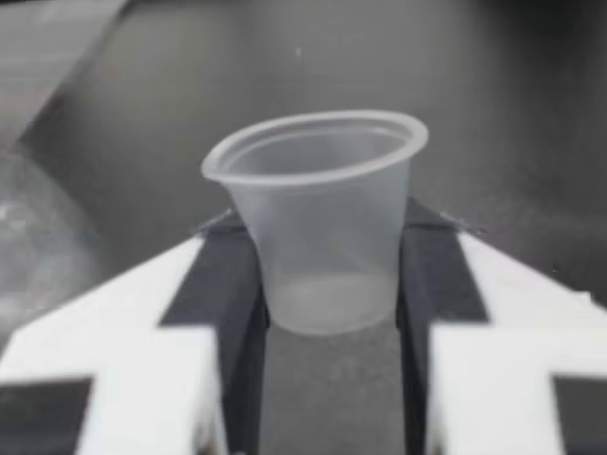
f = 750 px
1. How much farther into the scene does the spot at pixel (x=392, y=361) lie than the spot at pixel (x=91, y=320)? (in meters)
About 0.191 m.
2. How much farther into the scene does the spot at pixel (x=265, y=95) lie than the spot at pixel (x=569, y=362)? (in meters)
About 0.371 m.
3. How much farther into the scene does the spot at pixel (x=346, y=448) lie than the spot at pixel (x=107, y=312)? (in meters)
About 0.166 m.
4. Give me the depth of the spot at pixel (x=568, y=131). (in meters)
About 0.343 m.
5. Distance, the spot at pixel (x=91, y=320) to the spot at pixel (x=107, y=312)? (in meters)
About 0.002 m.
